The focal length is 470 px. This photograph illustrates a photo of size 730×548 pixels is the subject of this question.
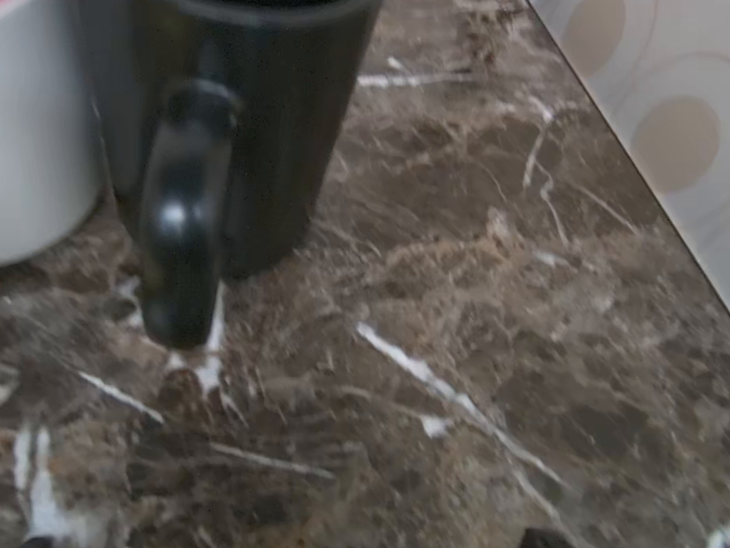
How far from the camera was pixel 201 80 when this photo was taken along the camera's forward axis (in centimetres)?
10.1

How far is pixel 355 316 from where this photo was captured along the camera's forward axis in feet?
0.59

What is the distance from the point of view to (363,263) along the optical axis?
0.637ft

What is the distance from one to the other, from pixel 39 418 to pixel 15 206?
6.0cm

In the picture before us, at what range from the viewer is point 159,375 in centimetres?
14.5

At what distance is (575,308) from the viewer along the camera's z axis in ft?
0.71

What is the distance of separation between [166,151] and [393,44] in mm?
218

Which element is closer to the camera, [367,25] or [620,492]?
[367,25]

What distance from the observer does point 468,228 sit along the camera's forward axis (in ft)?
0.73

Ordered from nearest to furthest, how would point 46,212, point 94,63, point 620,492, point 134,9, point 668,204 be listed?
point 134,9 → point 94,63 → point 46,212 → point 620,492 → point 668,204

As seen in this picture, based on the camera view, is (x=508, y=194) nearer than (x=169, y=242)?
No

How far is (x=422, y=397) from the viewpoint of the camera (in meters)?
0.17

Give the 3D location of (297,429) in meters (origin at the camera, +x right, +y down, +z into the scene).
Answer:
(-0.023, 0.048, 0.152)

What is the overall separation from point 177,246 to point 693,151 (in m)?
0.35

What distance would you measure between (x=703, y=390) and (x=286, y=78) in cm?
20.7

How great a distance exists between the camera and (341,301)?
0.597 ft

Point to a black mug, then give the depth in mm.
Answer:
(230,52), 98 mm

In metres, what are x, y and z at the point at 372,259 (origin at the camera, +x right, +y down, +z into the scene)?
(0.001, -0.005, 0.197)
